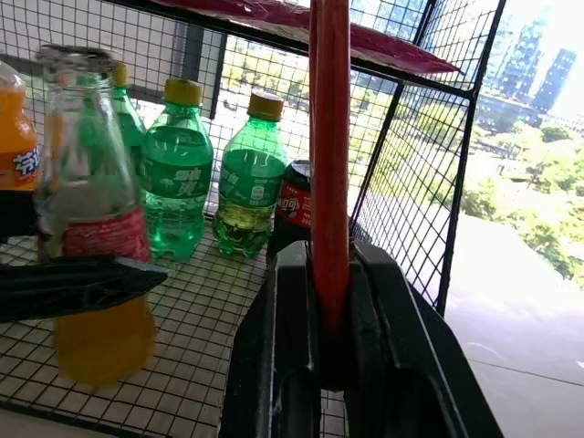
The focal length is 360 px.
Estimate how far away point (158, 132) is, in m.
0.300
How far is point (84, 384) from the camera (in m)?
0.217
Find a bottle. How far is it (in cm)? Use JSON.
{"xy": [254, 157], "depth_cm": 32.3}
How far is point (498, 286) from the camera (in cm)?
49.1
